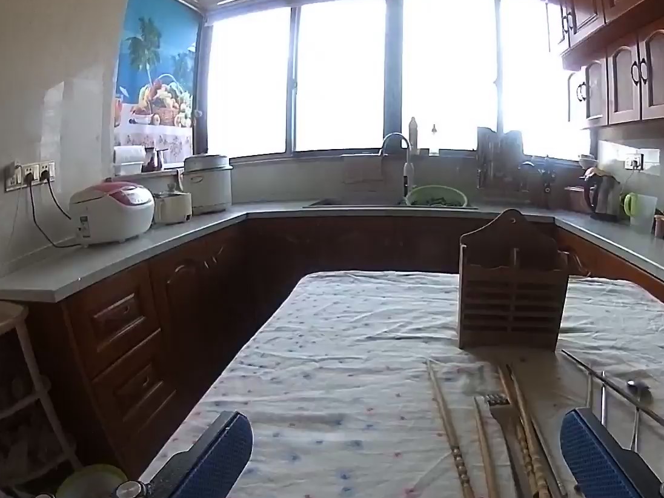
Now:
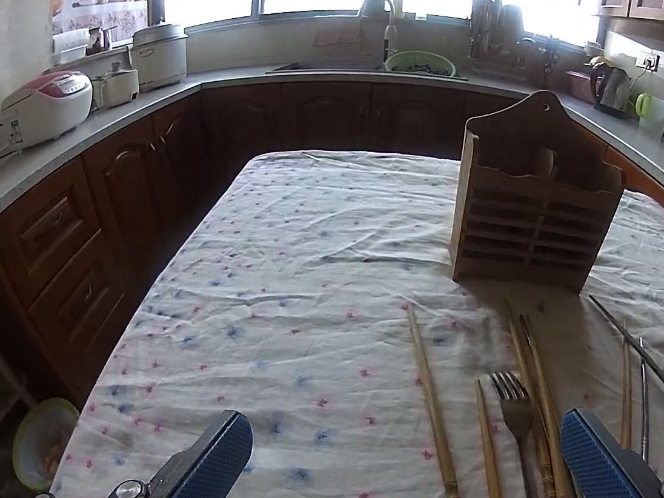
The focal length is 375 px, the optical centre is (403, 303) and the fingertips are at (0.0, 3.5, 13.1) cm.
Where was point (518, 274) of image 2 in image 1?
[505, 339]
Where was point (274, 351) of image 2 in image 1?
[336, 385]
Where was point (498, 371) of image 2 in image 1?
[490, 394]
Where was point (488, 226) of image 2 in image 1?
[478, 306]
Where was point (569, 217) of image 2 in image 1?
[533, 292]
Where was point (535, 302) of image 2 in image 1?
[518, 356]
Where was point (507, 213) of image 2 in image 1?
[490, 295]
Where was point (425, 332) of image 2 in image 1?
[439, 375]
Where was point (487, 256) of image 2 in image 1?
[480, 328]
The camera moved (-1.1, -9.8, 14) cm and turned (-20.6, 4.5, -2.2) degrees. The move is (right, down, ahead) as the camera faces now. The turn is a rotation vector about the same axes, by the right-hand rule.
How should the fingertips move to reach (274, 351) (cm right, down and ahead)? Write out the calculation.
In image 1: (336, 385)
Lens distortion: small
Corrected for the turn = (336, 385) rotated by (20.6, -4.5, 2.2) degrees = (305, 245)
Disparity in y = 245 − 351 = -106 px
Pixels from centre = 245 − 303 = -58 px
Depth = (focal length × move down − pixels from centre × move ahead) / disparity = (375 × (-9.8) − (-58) × 14) / (-106) = (-3675 − (-812)) / (-106) = -2863 / (-106) = 27.0 cm
Right of the camera ≈ -9.8 cm
Down from the camera ≈ 3.6 cm
From the fingertips = (right, down, depth) − fingertips = (-9.8, 3.6, 27.0) − (0.0, 3.5, 13.1) = (-9.8, 0.1, 13.9) cm
If I closed now, would that point be between the fingertips? no
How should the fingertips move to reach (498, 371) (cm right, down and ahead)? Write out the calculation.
In image 1: (490, 394)
Lens distortion: small
Corrected for the turn = (490, 394) rotated by (20.6, -4.5, 2.2) degrees = (457, 259)
Disparity in y = 259 − 371 = -112 px
Pixels from centre = 259 − 303 = -44 px
Depth = (focal length × move down − pixels from centre × move ahead) / disparity = (375 × (-9.8) − (-44) × 14) / (-112) = (-3675 − (-616)) / (-112) = -3059 / (-112) = 27.3 cm
Right of the camera ≈ 7.2 cm
Down from the camera ≈ 5.1 cm
From the fingertips = (right, down, depth) − fingertips = (7.2, 5.1, 27.3) − (0.0, 3.5, 13.1) = (7.2, 1.6, 14.2) cm
If I closed now, would that point be between the fingertips? no
